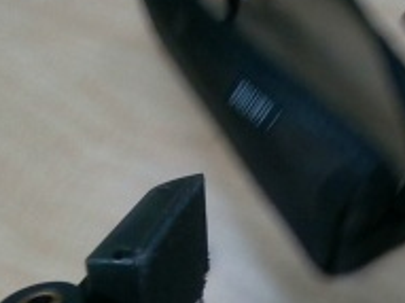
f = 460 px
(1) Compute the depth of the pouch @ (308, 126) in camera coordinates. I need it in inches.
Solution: approx. 5.9 in
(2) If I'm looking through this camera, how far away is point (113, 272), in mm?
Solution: approx. 72 mm
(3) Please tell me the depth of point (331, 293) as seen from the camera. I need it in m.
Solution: approx. 0.176 m
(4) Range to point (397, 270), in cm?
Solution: approx. 17.8 cm
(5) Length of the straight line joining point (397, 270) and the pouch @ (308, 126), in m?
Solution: approx. 0.079 m
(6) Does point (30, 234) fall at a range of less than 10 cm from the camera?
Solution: no
